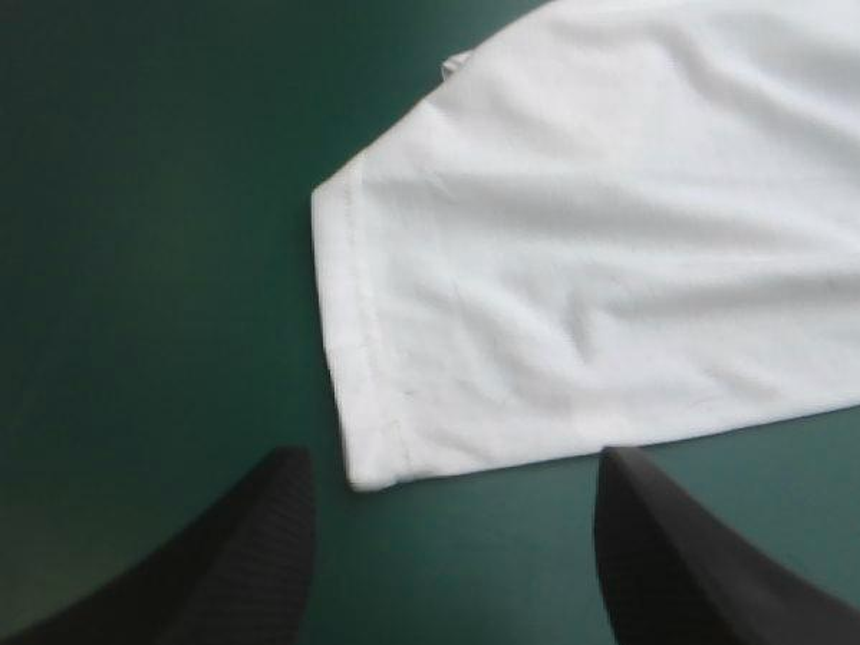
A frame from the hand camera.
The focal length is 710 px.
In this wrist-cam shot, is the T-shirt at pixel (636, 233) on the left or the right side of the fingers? Right
